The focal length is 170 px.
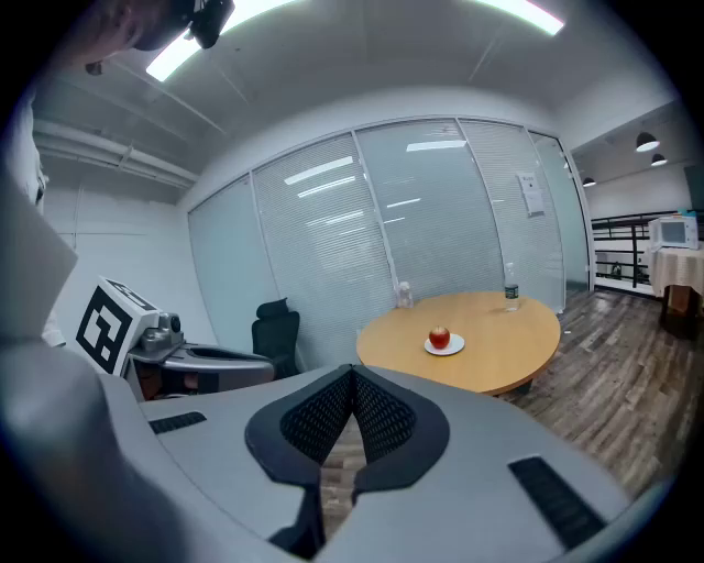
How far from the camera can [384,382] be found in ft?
0.28

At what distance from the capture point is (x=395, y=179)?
1259 mm

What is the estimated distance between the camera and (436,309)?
3.130ft

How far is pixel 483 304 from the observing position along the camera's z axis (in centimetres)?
79.9

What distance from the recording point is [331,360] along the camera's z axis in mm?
1478

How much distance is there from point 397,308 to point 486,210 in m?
1.24

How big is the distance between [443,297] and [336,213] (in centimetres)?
108.1

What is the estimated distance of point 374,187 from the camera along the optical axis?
128.2 centimetres

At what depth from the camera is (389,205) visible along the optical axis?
1.29 meters

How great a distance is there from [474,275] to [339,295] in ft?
3.99

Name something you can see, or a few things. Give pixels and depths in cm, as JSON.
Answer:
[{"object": "apple", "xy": [439, 338], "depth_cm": 53.9}]

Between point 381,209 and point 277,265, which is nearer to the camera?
point 381,209

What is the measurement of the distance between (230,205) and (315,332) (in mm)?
1558

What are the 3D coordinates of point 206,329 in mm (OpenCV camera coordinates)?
(-1690, 535, 1487)

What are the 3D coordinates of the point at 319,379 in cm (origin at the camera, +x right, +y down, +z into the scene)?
(-2.0, 5.7, 8.8)

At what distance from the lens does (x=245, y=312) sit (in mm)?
1490

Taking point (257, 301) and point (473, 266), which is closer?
point (473, 266)
